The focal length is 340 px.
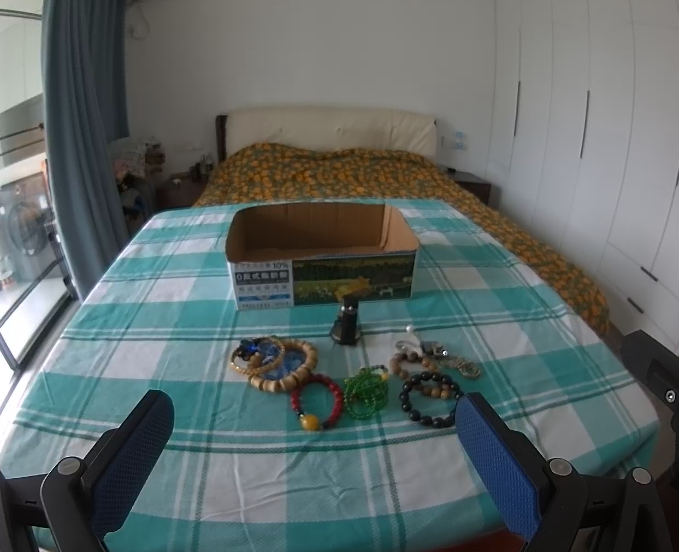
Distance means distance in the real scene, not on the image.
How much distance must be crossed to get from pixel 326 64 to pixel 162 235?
2236mm

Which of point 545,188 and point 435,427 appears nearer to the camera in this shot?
point 435,427

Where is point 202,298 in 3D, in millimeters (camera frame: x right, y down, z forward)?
(-218, 35, 510)

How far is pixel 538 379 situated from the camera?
1.232ft

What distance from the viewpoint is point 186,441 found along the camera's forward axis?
28.5cm

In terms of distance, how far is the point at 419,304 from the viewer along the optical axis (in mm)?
520

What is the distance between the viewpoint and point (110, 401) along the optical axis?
12.27 inches

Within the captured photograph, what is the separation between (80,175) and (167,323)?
63.87 inches

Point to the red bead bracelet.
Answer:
(316, 401)

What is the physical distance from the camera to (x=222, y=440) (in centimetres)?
29.3

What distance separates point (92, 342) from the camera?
0.395 m

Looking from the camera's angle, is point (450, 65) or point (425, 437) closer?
point (425, 437)

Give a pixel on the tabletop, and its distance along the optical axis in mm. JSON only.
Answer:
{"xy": [535, 313], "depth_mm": 506}

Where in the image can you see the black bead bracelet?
(431,401)

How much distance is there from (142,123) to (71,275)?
144.9 centimetres

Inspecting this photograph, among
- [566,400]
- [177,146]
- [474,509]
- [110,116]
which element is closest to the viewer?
[474,509]

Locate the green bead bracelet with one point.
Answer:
[367,393]

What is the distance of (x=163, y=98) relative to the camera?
7.141 ft

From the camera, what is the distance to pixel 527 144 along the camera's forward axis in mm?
2293

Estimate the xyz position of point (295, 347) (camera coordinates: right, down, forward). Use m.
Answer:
(-0.054, 0.089, 0.412)

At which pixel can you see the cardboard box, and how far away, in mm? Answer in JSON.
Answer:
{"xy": [324, 259], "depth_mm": 466}

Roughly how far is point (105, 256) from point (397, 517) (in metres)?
2.061
